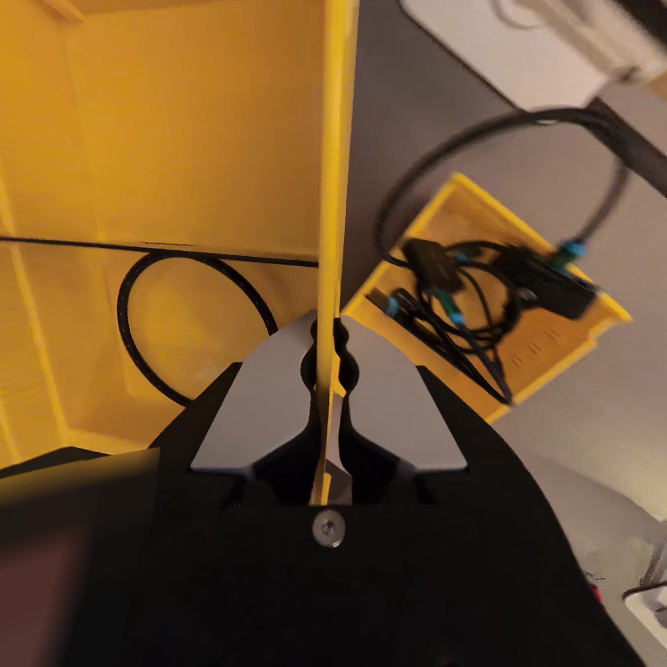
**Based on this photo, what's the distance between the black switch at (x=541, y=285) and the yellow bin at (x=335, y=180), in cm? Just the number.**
26.5

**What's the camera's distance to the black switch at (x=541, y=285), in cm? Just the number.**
26.8

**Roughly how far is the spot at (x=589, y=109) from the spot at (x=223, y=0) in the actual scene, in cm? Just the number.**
35.7

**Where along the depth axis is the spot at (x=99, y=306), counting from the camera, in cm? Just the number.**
20.9

